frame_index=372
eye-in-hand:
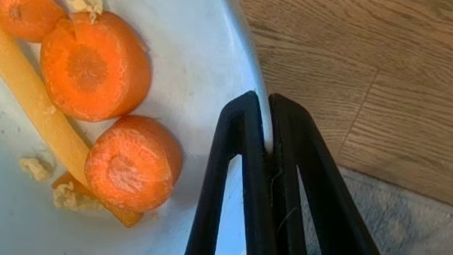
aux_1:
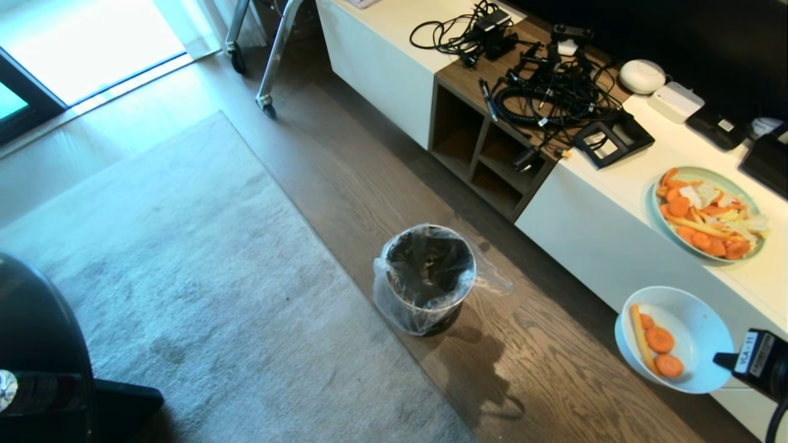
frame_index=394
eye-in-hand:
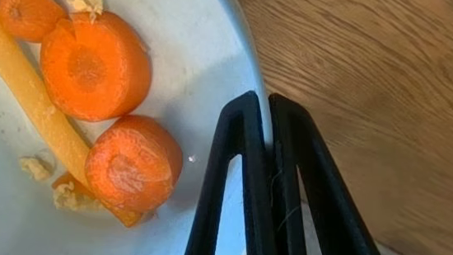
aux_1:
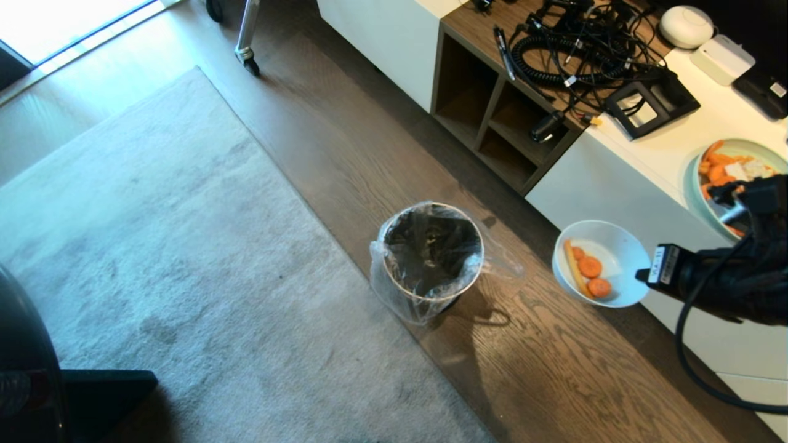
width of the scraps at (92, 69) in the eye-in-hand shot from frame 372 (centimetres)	3.1
